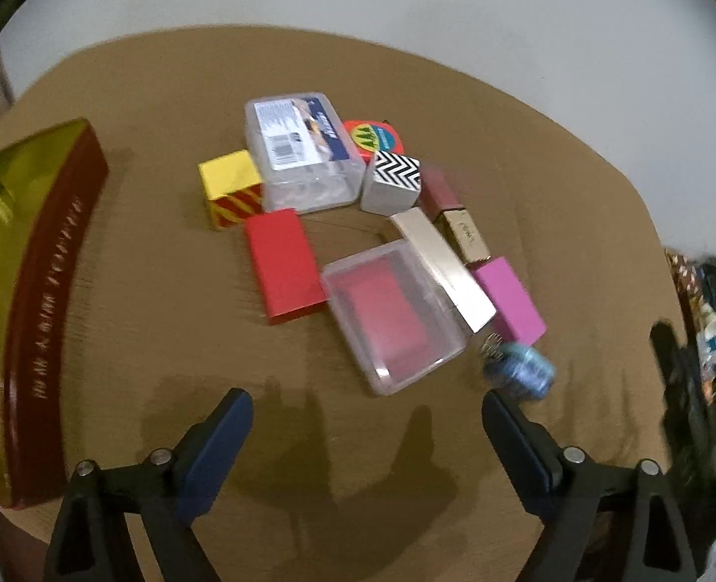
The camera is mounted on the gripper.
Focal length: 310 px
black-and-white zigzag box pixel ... (393, 183)
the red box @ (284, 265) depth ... 6.0 inches.
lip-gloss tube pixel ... Not visible.
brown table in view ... Yep.
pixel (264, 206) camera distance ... 6.4 inches.
